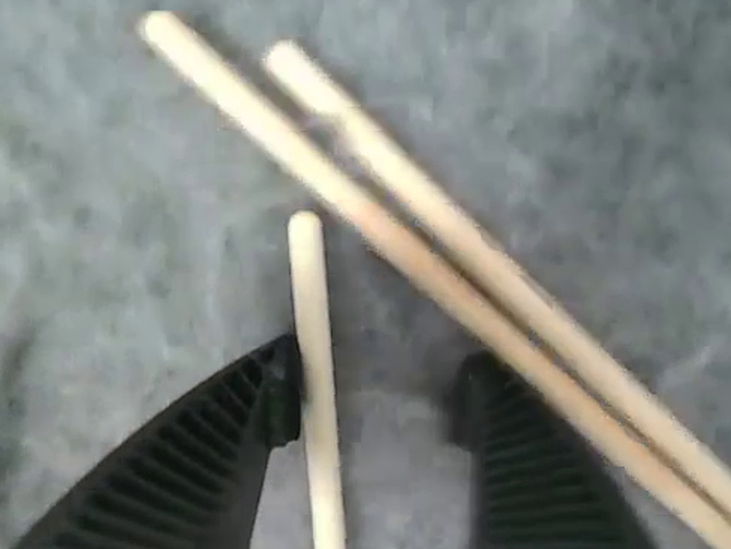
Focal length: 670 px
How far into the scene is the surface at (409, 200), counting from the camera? roughly 115 mm
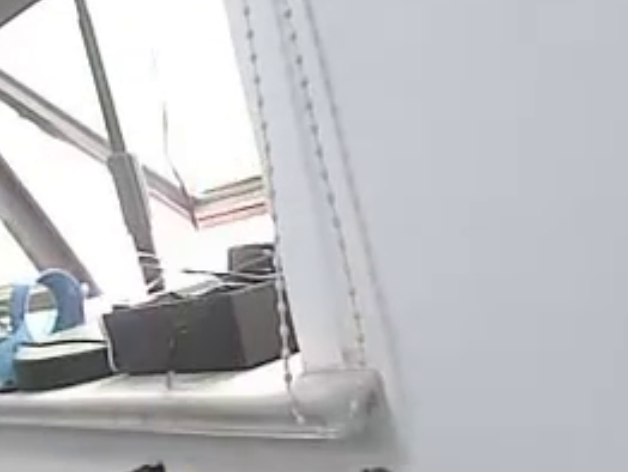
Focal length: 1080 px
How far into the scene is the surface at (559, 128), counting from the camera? roughly 490 mm
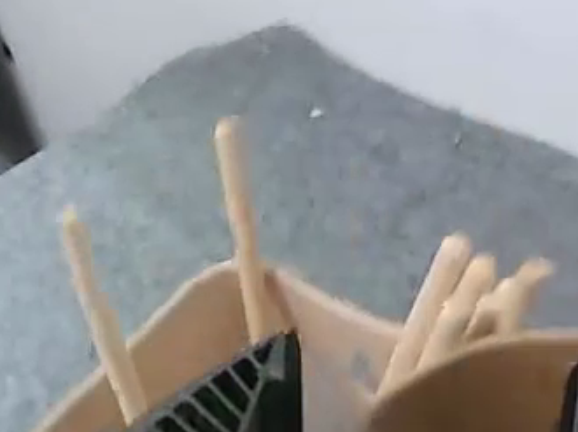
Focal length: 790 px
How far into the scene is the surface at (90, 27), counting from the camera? roughly 773 mm
